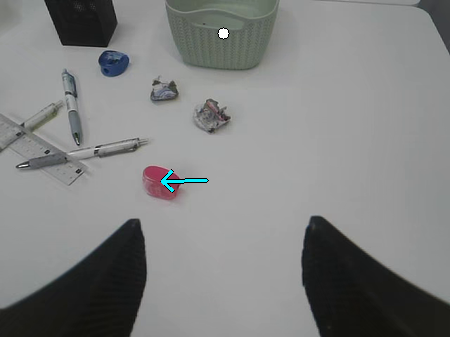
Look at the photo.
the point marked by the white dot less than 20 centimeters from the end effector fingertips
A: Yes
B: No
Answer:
B
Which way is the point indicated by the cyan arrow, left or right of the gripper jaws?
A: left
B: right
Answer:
A
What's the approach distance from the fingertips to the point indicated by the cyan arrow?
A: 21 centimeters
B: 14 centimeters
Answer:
A
